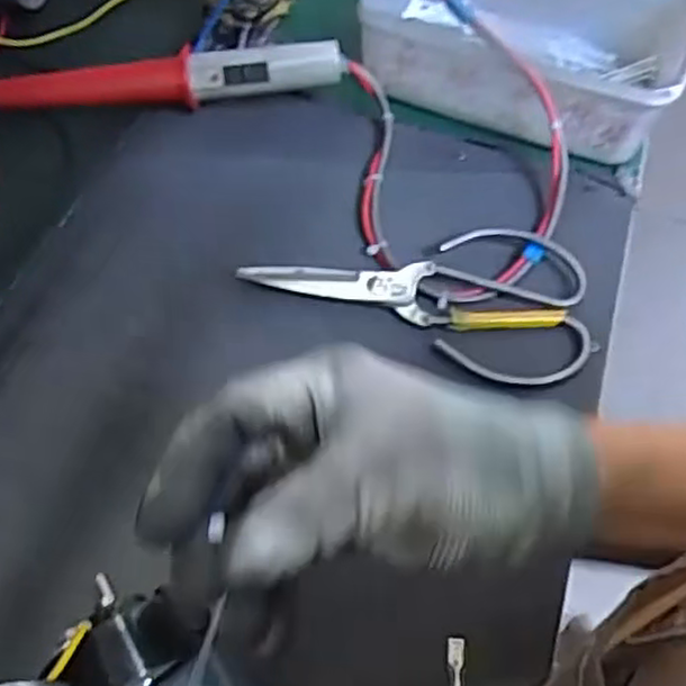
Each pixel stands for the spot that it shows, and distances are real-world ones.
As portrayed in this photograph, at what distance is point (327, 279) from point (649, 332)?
1.04 metres

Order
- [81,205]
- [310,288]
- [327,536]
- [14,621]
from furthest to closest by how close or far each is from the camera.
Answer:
[81,205] → [310,288] → [14,621] → [327,536]

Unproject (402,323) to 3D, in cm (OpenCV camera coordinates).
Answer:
(3.4, -1.2, 46.1)

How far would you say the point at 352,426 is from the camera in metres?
0.26

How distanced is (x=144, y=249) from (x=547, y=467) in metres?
0.31

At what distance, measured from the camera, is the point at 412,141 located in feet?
1.82

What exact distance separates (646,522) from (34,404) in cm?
30.5

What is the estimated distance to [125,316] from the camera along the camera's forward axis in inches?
17.70

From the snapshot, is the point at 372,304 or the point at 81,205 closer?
the point at 372,304

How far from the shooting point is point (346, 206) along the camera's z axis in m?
0.55

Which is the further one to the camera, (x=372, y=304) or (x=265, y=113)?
(x=265, y=113)

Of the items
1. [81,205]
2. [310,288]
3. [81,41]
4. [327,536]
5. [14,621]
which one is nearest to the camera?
[327,536]

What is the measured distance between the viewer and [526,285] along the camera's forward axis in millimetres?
482

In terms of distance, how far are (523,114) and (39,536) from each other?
0.41 metres

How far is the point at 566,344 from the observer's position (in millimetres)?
459

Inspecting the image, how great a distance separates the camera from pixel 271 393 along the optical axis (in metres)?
0.26

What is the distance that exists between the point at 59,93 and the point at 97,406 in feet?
0.85

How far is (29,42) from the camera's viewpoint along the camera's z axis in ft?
2.05

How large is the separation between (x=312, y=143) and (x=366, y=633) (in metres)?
0.35

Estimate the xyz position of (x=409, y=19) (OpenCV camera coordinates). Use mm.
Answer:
(54, -261, 629)

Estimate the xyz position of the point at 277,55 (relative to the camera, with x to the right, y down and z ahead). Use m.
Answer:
(-0.046, -0.200, 0.535)

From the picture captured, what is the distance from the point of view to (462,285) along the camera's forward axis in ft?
1.57

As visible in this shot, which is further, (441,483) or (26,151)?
(26,151)
